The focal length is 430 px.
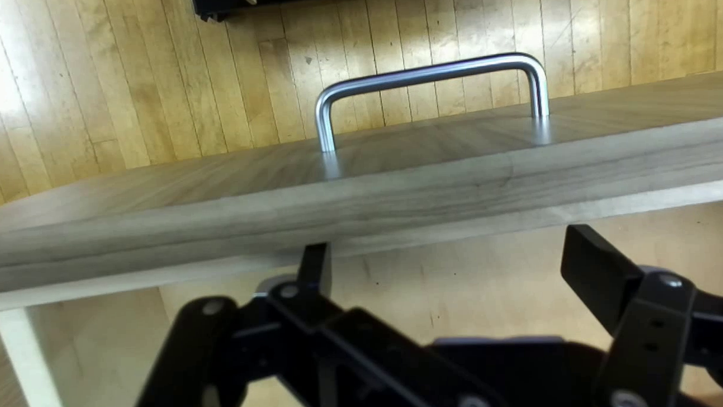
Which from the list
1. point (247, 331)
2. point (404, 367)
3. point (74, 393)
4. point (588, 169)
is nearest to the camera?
point (404, 367)

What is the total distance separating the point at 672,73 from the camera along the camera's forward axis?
2.902 feet

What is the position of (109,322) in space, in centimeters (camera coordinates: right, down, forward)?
(-12.1, 5.7, 21.1)

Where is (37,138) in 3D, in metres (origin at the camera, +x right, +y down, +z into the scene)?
(-0.697, -0.141, 0.938)

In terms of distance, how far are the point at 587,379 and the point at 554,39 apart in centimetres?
93.6

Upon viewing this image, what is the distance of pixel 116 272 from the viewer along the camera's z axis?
0.140m

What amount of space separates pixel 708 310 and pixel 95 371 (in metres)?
0.232

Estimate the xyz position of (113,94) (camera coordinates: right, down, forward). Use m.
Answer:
(-0.520, -0.229, 0.910)

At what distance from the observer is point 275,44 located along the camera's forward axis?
0.879 metres

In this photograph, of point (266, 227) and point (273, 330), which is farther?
point (266, 227)

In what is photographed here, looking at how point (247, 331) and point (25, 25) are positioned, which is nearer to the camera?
point (247, 331)

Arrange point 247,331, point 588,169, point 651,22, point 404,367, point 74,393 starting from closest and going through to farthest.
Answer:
point 404,367 → point 247,331 → point 588,169 → point 74,393 → point 651,22

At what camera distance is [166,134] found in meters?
0.930

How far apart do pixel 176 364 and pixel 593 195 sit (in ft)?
0.403

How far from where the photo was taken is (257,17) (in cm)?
86.6

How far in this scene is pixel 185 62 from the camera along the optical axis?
2.921 feet

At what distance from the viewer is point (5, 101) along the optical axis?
91.8cm

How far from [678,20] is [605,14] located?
0.150 meters

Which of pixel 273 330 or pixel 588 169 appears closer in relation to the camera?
pixel 273 330

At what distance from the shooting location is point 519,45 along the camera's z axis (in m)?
0.874

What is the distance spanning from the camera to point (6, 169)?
957 millimetres

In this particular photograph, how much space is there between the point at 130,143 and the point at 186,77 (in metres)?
0.191

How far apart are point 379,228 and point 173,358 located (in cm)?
6.7
